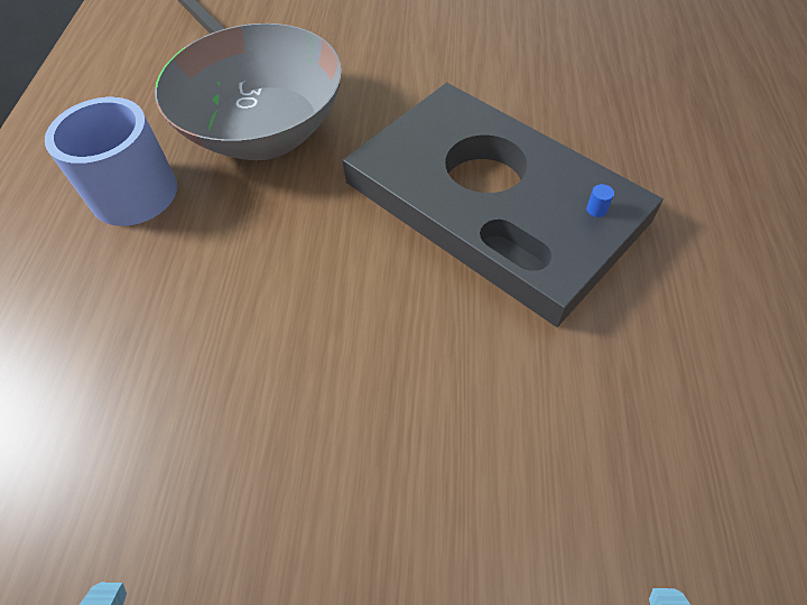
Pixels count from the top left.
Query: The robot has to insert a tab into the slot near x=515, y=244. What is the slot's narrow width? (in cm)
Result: 2.1
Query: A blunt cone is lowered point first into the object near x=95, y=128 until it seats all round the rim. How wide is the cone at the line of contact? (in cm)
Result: 4.5
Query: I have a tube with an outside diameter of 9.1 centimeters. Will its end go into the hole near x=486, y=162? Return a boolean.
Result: False
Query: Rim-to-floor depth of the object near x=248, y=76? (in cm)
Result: 3.4
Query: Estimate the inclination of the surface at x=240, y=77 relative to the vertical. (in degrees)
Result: 40
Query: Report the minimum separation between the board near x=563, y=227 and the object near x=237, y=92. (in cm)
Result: 2.6
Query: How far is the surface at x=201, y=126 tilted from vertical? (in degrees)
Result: 41
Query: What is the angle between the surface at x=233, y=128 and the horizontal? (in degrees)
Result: 0
